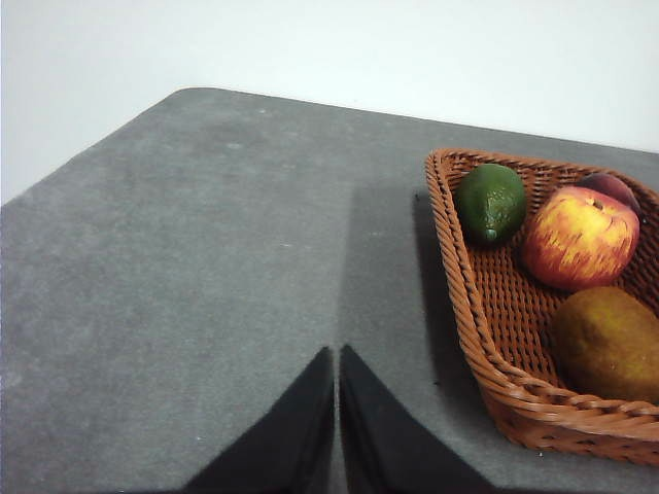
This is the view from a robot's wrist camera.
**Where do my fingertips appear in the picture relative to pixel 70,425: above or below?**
Above.

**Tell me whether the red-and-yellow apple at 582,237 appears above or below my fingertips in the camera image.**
Above.

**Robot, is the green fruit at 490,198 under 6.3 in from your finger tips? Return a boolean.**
False

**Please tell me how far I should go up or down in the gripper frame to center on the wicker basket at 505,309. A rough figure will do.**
Down by 8 cm.

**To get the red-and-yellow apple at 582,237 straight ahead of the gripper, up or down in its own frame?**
Down.

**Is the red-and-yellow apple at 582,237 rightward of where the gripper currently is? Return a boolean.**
True

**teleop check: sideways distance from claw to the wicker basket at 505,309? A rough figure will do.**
Right by 11 cm.

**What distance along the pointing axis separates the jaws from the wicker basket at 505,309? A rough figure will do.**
Roughly 18 cm.

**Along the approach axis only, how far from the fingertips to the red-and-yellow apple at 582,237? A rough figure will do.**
Roughly 19 cm.

